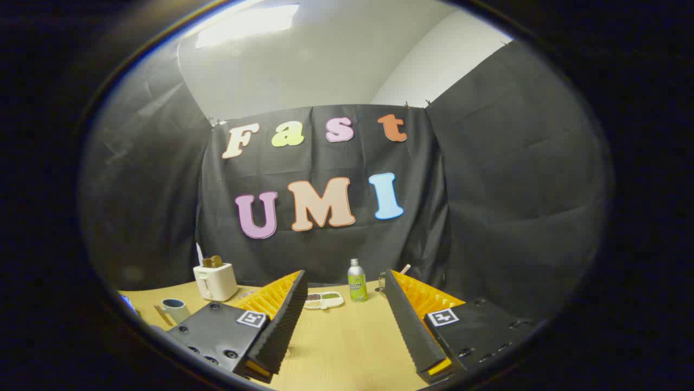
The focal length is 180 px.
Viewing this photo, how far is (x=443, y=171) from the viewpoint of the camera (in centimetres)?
105.1

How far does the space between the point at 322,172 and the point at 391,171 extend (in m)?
0.442

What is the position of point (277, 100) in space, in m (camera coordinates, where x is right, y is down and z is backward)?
(-0.733, -1.162, -1.387)

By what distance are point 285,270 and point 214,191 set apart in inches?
34.35

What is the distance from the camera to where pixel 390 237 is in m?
0.951

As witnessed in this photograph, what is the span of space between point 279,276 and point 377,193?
0.821m

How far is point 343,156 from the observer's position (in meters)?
1.146

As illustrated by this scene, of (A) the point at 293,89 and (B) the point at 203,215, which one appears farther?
(A) the point at 293,89

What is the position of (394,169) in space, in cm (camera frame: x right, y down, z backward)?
(28.5, -24.7, -111.0)

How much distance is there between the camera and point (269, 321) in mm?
65

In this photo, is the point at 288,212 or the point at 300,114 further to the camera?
the point at 300,114

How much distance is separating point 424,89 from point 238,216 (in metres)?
1.832

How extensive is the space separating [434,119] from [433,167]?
471 mm

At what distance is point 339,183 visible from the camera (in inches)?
41.91

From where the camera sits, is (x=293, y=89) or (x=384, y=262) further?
(x=293, y=89)

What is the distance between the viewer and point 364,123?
4.140 feet

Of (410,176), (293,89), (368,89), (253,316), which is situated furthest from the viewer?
(368,89)

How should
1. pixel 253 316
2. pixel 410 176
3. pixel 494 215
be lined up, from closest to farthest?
pixel 253 316, pixel 494 215, pixel 410 176

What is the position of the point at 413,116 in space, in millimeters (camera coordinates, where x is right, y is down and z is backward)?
(521, -815, -1248)

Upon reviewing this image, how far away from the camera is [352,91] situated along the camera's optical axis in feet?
4.899

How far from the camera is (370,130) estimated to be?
1234 millimetres

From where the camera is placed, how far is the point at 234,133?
1279mm

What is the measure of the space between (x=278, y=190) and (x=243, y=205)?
0.926ft
